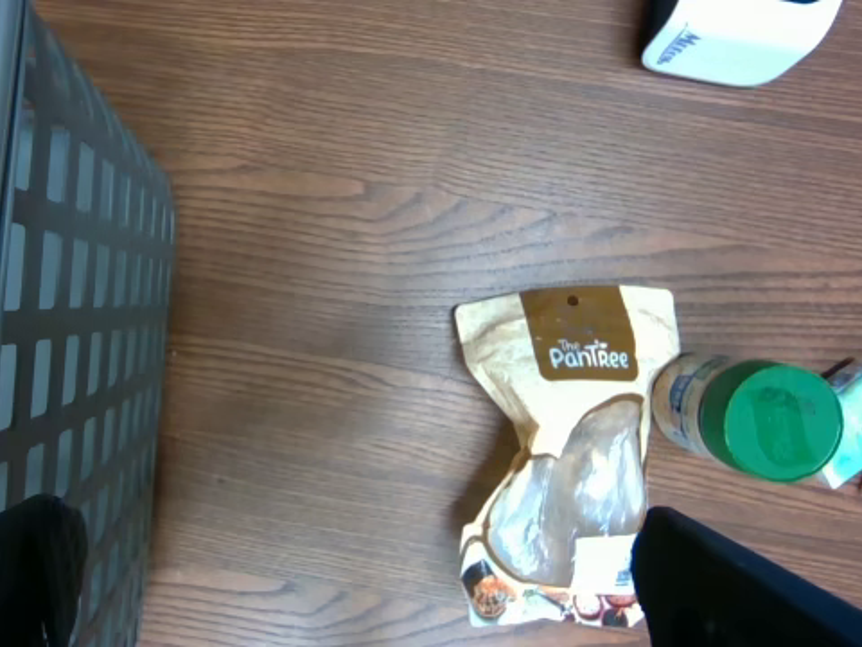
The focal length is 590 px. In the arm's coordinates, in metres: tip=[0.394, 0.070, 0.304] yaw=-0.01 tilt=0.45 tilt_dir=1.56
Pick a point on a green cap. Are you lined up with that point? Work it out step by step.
Green cap: pixel (769, 407)
Going straight down, the gripper lands at: (352, 370)
Error right in the image ≈ 0.232 m
Error up in the image ≈ -0.010 m
Image right, in the arm's axes = (cos(yaw), sin(yaw)) = (cos(-0.01), sin(-0.01)) = (1.000, -0.010)
Image up, in the arm's axes = (-sin(yaw), cos(yaw)) = (0.010, 1.000)
Move = error right · image right + error up · image up = 0.232 · (1.000, -0.010) + (-0.010) · (0.010, 1.000) = (0.232, -0.012) m
New position = tip + move = (0.394, 0.070) + (0.232, -0.012) = (0.626, 0.058) m
Length of the move = √(0.232² + (-0.012)²) = 0.232 m
Lined up (within 0.02 m)? 0.232 ≥ 0.02, so no
